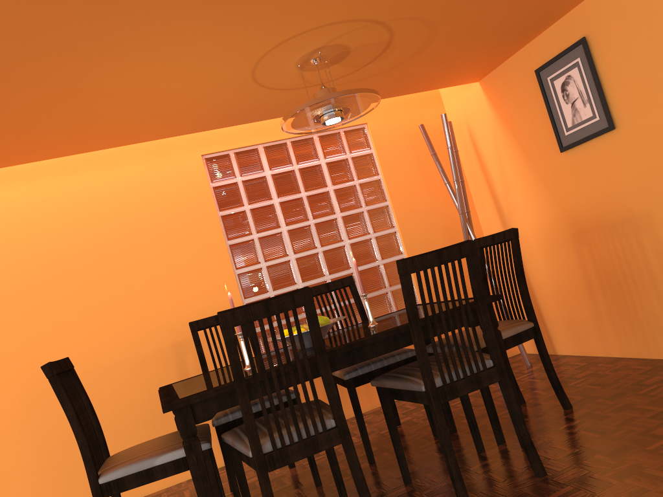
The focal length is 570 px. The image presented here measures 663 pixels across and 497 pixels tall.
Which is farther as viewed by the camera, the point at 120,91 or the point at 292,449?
the point at 120,91

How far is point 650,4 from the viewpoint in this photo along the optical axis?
236 cm

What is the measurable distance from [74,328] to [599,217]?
9.03 ft

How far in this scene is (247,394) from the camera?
1626 mm

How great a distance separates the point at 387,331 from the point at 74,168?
2075 mm

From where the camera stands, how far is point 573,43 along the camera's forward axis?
276 cm

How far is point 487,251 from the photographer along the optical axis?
267 cm

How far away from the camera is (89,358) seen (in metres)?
3.00

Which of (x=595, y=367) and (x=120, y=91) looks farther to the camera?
(x=595, y=367)

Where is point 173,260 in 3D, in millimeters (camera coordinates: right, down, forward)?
(-882, 67, 3198)

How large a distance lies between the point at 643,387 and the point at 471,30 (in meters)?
1.73

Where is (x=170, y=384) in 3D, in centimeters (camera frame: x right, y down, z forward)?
(-66, 56, 235)

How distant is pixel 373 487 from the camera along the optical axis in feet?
7.16

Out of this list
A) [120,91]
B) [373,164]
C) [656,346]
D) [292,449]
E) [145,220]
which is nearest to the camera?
[292,449]

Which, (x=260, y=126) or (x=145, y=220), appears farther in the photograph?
(x=260, y=126)

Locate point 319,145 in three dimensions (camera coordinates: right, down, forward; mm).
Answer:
(-75, -642, 3592)

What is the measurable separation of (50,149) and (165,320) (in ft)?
3.53

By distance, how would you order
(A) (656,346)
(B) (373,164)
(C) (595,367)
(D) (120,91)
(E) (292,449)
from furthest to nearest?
(B) (373,164), (C) (595,367), (A) (656,346), (D) (120,91), (E) (292,449)

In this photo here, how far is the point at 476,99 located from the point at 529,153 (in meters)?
0.55

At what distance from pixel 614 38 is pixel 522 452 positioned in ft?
5.99

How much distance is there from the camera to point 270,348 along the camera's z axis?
10.9 ft

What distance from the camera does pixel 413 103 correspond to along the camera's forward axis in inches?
150

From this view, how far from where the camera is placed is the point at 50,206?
305 cm
